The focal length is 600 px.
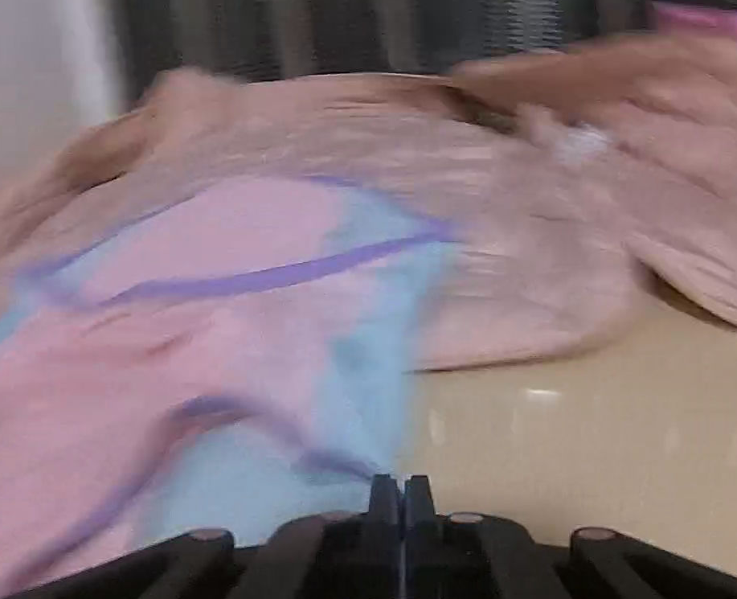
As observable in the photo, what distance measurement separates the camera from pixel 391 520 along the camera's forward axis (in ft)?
0.349

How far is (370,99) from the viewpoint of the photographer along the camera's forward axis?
2.280ft

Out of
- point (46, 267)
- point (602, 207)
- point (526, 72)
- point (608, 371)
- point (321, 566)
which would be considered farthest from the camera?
point (526, 72)

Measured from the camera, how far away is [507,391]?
0.238 metres

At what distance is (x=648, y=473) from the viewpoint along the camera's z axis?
0.187 metres

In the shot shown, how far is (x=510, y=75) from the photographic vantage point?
1.698ft

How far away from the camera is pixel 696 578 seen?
0.067 meters

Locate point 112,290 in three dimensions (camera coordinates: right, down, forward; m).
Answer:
(-0.167, -0.008, 0.369)

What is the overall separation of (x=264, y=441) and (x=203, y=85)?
59.1 centimetres

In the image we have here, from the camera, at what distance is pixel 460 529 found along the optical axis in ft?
0.313

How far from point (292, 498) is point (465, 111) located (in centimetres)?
54.0

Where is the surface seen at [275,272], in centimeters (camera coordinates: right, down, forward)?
(-5.5, -1.6, 35.0)

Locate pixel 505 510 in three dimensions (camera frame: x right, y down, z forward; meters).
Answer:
(0.044, 0.069, 0.184)

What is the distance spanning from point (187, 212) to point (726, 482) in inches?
16.88

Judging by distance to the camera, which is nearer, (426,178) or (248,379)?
(248,379)

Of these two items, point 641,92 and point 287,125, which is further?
point 287,125

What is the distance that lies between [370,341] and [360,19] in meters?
0.567

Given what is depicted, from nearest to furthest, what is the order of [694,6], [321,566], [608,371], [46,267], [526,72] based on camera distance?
[321,566]
[608,371]
[46,267]
[526,72]
[694,6]

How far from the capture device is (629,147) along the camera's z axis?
463 mm

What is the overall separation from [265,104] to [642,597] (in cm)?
72.6

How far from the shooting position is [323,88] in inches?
27.87

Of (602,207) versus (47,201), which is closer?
(602,207)

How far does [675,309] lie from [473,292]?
0.104 meters
